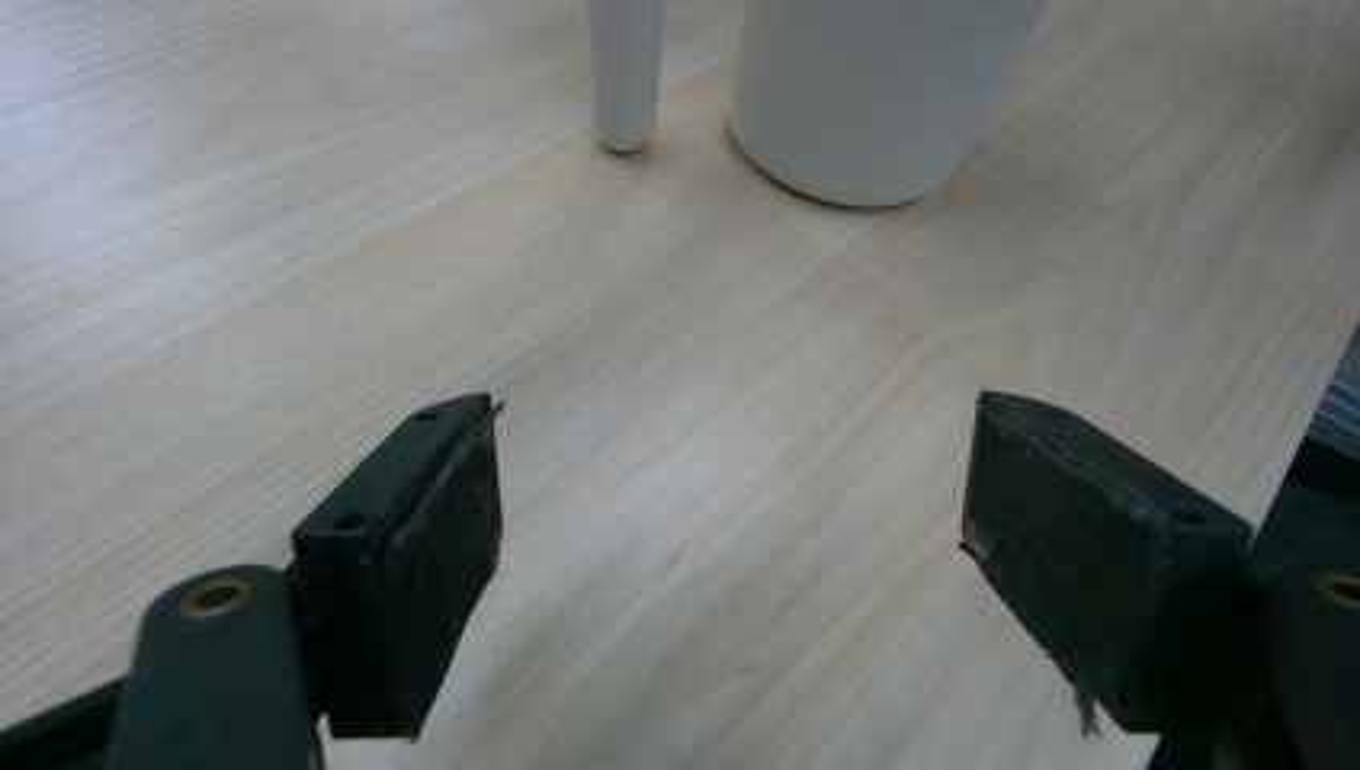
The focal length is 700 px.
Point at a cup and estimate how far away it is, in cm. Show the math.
Location: (874, 97)
Opposite edges: (732, 104), (995, 104)
Span in pixels = 995 - 732 = 263 px
Actual span ≈ 6.9 cm
Depth = focal length * actual span / span in pixels = 700 * 6.9 / 263 = 18.4 cm
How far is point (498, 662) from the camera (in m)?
0.12
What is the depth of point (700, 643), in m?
0.12
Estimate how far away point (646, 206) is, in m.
0.19
